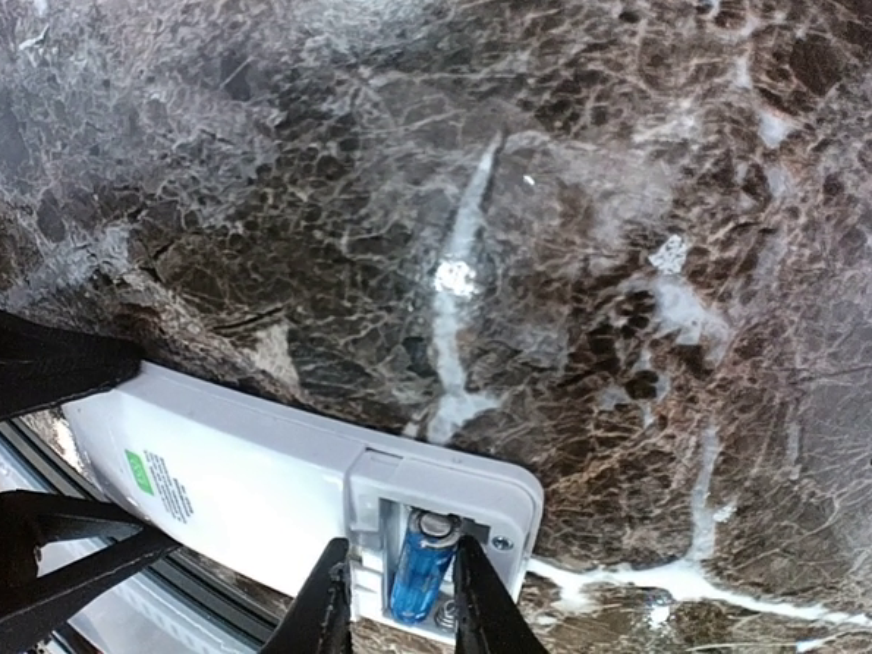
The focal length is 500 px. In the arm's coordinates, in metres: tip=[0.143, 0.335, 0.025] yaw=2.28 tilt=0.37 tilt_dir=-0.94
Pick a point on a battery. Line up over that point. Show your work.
Battery: pixel (433, 533)
Spot straight below the gripper: (403, 555)
Error right in the picture ≈ 0.006 m
Error up in the picture ≈ 0.008 m
Picture right, in the arm's axes = (cos(yaw), sin(yaw)) = (cos(2.28), sin(2.28)) = (-0.651, 0.759)
Picture up, in the arm's axes = (-sin(yaw), cos(yaw)) = (-0.759, -0.651)
Move = error right × picture right + error up × picture up = 0.006 × (-0.651, 0.759) + 0.008 × (-0.759, -0.651) = (-0.010, -0.001) m
Goal = tip + move = (0.143, 0.335) + (-0.010, -0.001) = (0.133, 0.334) m
Distance to move = √((-0.010)² + (-0.001)²) = 0.010 m
Lined up to begin with (within 0.02 m)? 0.010 < 0.02, so yes
